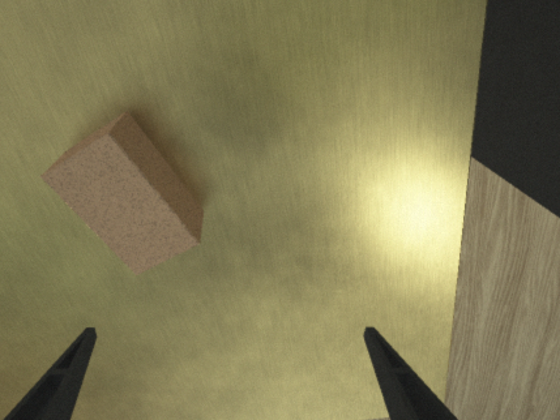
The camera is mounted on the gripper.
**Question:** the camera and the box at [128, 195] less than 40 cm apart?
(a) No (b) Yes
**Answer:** b

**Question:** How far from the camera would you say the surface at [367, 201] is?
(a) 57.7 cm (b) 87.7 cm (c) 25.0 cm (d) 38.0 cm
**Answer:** c

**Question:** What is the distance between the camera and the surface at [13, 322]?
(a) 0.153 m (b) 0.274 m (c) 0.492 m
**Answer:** b

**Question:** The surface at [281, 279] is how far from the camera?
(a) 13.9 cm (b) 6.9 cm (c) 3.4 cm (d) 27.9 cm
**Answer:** d

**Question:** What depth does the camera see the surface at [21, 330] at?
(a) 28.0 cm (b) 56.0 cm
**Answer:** a

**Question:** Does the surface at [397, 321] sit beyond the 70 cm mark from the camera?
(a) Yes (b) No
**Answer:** b

